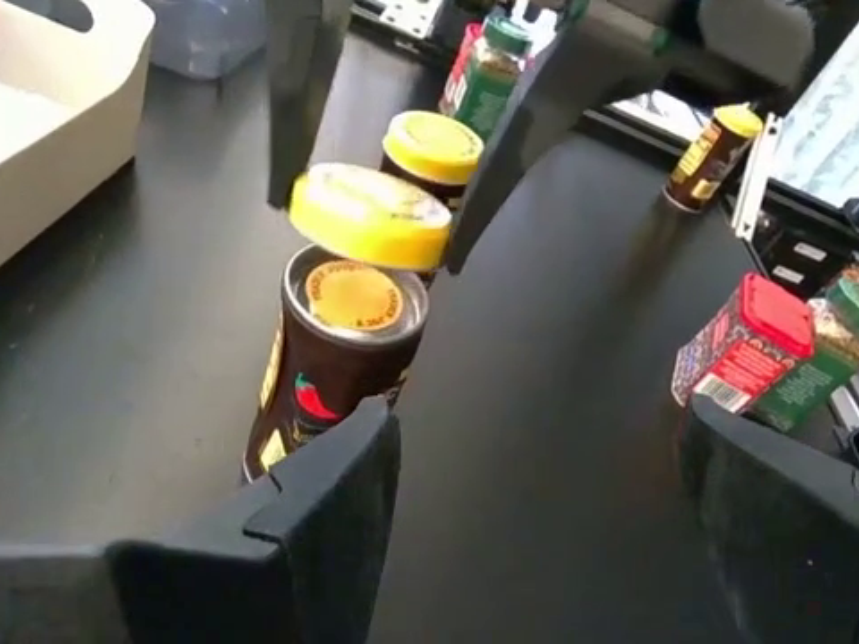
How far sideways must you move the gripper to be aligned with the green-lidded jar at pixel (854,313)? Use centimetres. right: 21.5 cm
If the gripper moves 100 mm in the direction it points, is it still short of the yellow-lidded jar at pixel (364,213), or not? no
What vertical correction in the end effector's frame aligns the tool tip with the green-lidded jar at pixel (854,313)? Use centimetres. down: 5.6 cm
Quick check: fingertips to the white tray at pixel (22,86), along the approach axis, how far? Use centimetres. approximately 26.8 cm
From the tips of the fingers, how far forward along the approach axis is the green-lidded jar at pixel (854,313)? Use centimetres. approximately 23.6 cm
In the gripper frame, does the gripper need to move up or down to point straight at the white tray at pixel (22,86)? up
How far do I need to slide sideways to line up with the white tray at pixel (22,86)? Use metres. left: 0.283 m
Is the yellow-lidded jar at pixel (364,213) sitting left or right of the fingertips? left
